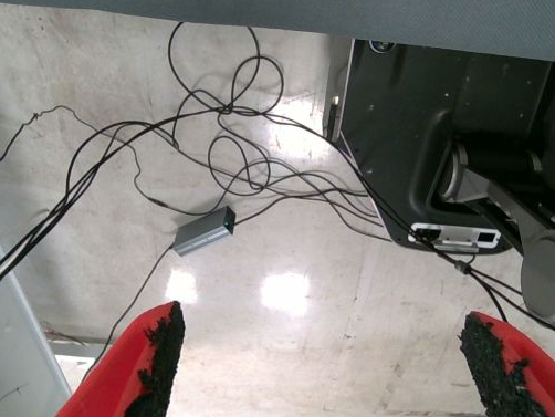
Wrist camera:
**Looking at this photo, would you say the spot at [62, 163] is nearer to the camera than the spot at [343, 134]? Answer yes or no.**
No

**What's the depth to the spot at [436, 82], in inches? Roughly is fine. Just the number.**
33

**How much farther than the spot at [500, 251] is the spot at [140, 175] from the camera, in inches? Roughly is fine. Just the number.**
13

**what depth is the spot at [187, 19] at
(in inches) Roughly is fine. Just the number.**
7

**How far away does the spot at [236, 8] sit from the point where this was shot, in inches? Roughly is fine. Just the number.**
7

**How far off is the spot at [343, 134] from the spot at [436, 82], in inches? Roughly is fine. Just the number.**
8

